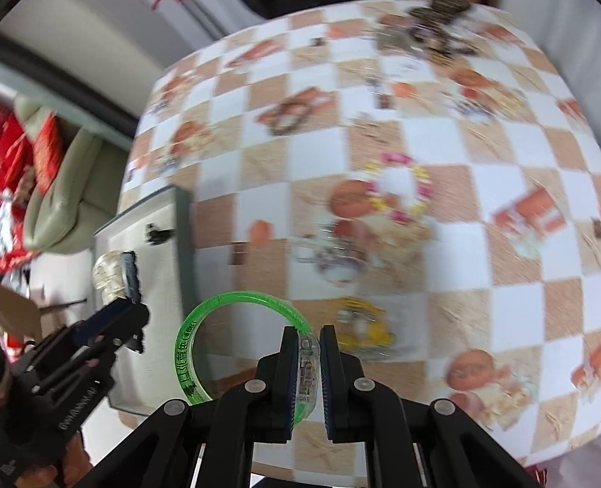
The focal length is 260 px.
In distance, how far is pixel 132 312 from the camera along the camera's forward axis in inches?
6.32

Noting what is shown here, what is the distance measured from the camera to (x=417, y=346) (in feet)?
0.692

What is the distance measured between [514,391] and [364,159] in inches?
11.39

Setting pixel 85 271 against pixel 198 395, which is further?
pixel 85 271

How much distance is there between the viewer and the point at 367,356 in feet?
0.730

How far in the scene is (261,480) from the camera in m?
0.302

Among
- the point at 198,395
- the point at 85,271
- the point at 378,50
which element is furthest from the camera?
the point at 85,271

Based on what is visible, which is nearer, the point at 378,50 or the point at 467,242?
the point at 467,242

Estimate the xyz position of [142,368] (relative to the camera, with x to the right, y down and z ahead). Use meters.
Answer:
(-0.231, 0.173, 0.299)

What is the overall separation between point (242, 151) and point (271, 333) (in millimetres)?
225

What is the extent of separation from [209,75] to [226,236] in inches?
13.04

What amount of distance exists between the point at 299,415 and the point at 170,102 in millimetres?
537

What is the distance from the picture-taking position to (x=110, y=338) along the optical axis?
133 mm

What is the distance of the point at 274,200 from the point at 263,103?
159mm

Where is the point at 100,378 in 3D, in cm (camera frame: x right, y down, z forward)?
(-11.3, 7.1, 10.1)

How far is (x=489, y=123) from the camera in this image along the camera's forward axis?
0.748 ft

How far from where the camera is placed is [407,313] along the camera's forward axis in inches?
8.70

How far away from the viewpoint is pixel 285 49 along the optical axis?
0.349 metres

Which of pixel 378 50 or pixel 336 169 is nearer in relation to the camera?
pixel 336 169

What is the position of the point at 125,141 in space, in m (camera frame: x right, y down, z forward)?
(-0.753, -0.460, 0.897)

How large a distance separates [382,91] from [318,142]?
11.1cm

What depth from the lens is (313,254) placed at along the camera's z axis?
0.859 ft

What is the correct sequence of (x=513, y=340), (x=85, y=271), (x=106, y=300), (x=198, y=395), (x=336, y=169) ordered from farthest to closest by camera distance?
(x=85, y=271) → (x=106, y=300) → (x=336, y=169) → (x=513, y=340) → (x=198, y=395)
